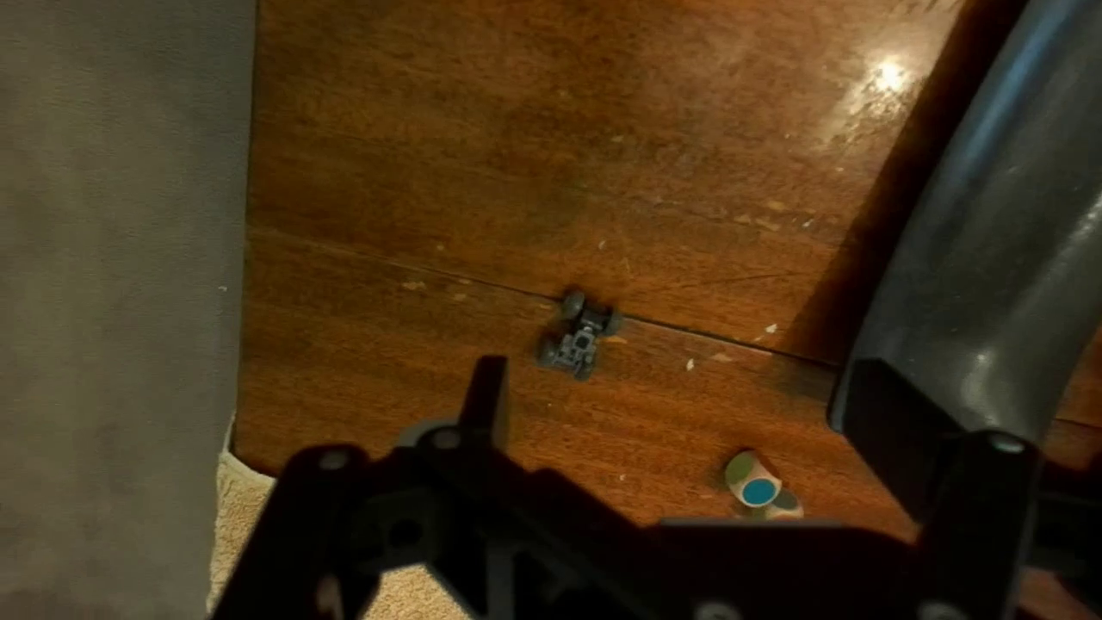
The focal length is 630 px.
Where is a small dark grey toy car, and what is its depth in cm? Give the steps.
Location: (568, 351)
Edges: (562, 368), (596, 305)
Size in the image = √((596 - 562)² + (368 - 305)²) = 72 px
Real size ≈ 3.3 cm
Depth = focal length · real size / size in the image = 630 · 3.3 / 72 = 28.9 cm
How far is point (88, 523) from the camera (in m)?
1.346
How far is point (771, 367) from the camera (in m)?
0.296
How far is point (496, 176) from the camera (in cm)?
25.7
